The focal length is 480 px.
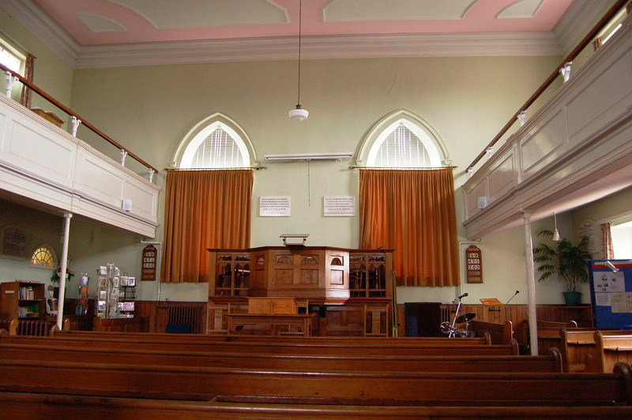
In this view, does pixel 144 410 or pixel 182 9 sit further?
pixel 182 9

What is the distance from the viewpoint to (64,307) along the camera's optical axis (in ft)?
37.6

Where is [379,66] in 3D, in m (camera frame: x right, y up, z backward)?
(1.67, 3.77, -12.60)

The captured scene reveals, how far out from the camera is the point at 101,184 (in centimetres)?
952

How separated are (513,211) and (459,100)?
4.83m

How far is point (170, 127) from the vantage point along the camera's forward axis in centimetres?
1271

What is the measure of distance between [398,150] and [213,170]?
481 cm

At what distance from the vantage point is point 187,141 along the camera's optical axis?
12.6 metres

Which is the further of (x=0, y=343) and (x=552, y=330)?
(x=552, y=330)

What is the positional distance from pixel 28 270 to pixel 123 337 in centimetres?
657

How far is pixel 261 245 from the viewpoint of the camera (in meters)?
11.9

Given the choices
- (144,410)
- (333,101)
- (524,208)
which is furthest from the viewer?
(333,101)

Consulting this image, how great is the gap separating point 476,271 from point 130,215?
8065 mm

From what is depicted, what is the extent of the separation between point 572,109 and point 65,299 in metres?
11.4

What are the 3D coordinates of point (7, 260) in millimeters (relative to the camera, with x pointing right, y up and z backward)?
(-6251, -1033, -9711)

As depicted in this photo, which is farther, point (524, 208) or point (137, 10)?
point (137, 10)

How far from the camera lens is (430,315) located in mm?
10461

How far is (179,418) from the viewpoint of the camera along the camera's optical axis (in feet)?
6.82

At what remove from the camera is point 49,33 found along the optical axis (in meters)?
12.0

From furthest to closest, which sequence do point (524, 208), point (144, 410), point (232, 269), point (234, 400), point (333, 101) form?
point (333, 101), point (232, 269), point (524, 208), point (234, 400), point (144, 410)

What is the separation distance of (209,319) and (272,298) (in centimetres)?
259

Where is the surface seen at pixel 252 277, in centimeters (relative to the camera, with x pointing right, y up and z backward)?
(-133, -141, -1004)

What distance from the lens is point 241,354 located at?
354 centimetres
